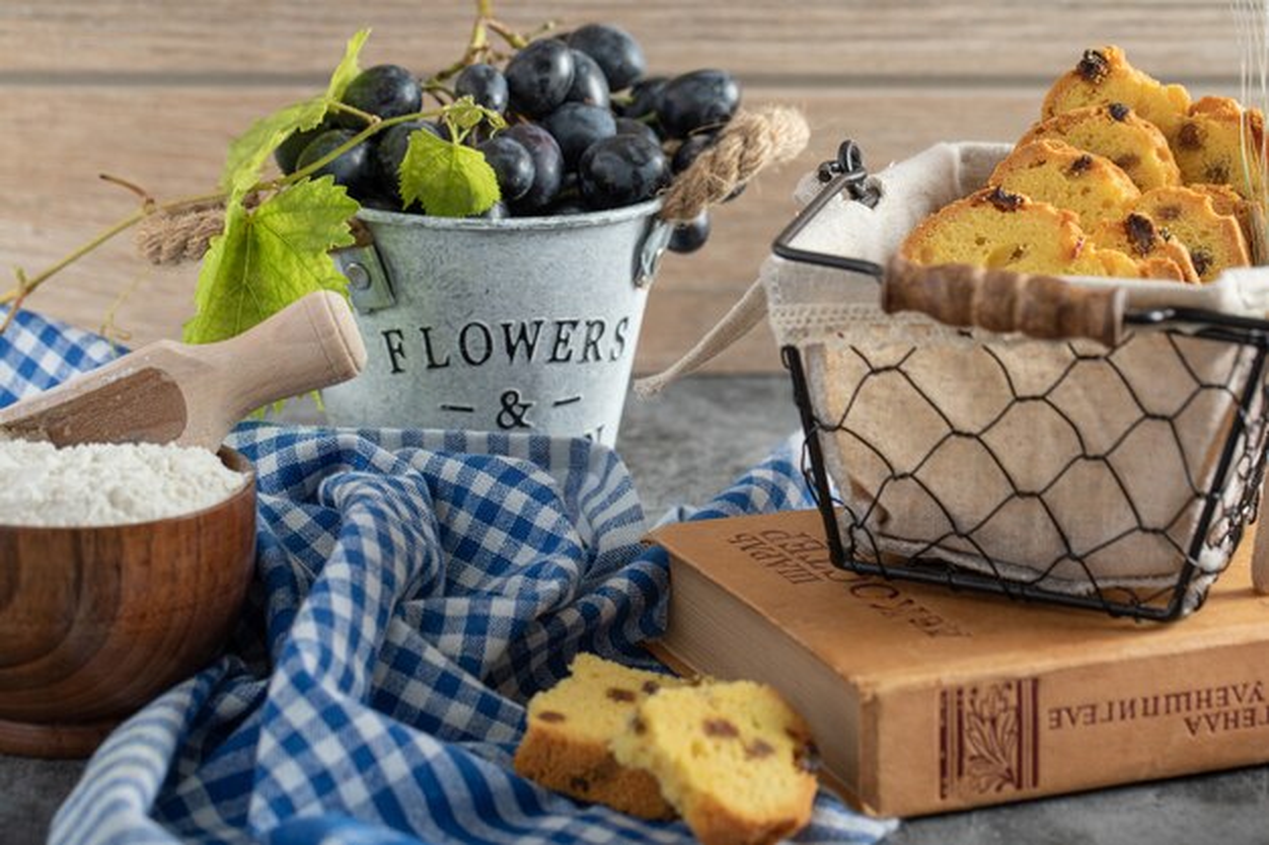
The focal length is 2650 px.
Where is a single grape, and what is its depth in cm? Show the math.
Position in the image: (621, 171)
Endpoints: (578, 183), (665, 161)
Apparent size = √((665 - 578)² + (183 - 161)²) = 90 px
Physical size ≈ 3.3 cm
Depth = focal length × physical size / apparent size = 2650 × 3.3 / 90 = 97.2 cm
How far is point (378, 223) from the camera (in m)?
0.96
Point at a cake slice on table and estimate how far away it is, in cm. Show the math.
Position in the image: (590, 734)
Endpoints: (578, 655), (603, 803)
Apparent size = √((603 - 578)² + (803 - 655)²) = 150 px
Physical size ≈ 4.4 cm
Depth = focal length × physical size / apparent size = 2650 × 4.4 / 150 = 77.7 cm
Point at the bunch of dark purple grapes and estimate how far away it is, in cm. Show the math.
Position in the image: (546, 130)
Endpoints: (278, 150), (732, 114)
Apparent size = √((732 - 278)² + (150 - 114)²) = 455 px
Physical size ≈ 16.9 cm
Depth = focal length × physical size / apparent size = 2650 × 16.9 / 455 = 98.4 cm
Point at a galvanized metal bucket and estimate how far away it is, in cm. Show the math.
Position in the image: (497, 319)
Endpoints: (323, 392), (643, 294)
Apparent size = √((643 - 323)² + (392 - 294)²) = 335 px
Physical size ≈ 12.4 cm
Depth = focal length × physical size / apparent size = 2650 × 12.4 / 335 = 98.1 cm
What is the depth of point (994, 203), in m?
0.82
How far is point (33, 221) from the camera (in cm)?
128.9
